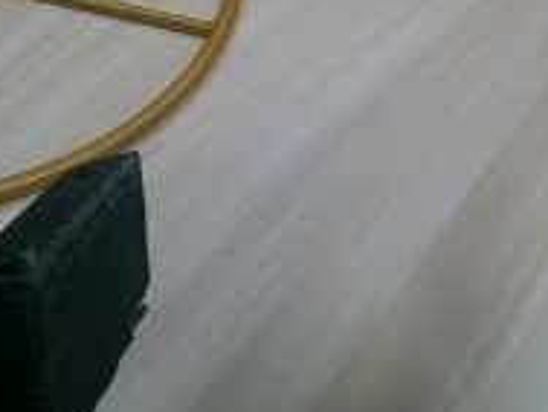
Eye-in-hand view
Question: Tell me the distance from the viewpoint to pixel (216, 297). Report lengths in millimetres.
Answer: 139 millimetres

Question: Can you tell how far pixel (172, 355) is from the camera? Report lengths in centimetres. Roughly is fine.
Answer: 13 centimetres

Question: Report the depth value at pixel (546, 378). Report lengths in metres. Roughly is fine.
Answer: 0.13 metres

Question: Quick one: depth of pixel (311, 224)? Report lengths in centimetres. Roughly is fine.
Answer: 15 centimetres

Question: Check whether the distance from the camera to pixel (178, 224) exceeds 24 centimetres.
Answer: no

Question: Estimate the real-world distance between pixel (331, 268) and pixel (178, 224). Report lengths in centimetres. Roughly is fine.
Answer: 4 centimetres

